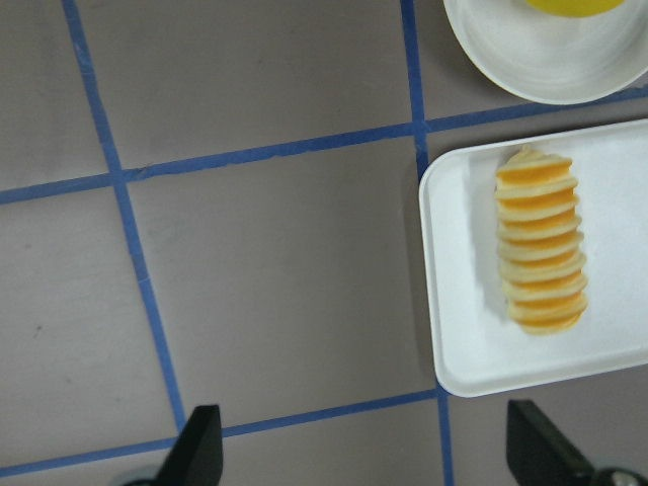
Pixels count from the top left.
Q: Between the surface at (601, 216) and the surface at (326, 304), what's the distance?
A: 24.7 centimetres.
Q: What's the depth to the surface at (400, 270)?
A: 40.2 centimetres.
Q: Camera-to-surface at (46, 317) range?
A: 38.6 centimetres.
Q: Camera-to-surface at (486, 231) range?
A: 39.7 centimetres.
